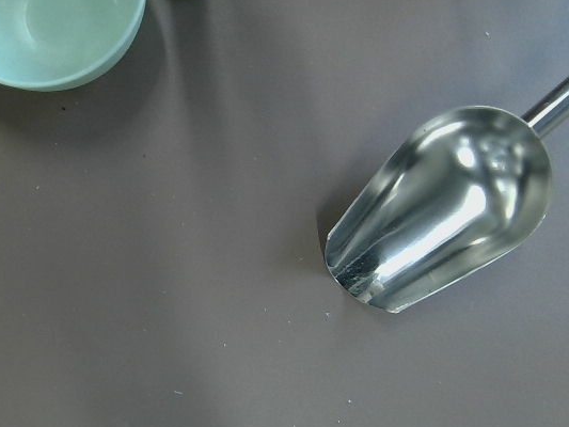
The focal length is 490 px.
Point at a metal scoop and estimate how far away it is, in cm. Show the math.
Pixel: (441, 212)
Edges: (421, 126), (496, 259)
Size in the image = √((496 − 421)² + (259 − 126)²) = 153 px
Actual size ≈ 9.6 cm
Distance = focal length × actual size ÷ size in the image = 490 × 9.6 ÷ 153 = 30.7 cm
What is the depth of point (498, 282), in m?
0.34
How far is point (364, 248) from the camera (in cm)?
32.8
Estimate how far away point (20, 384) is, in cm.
34.9
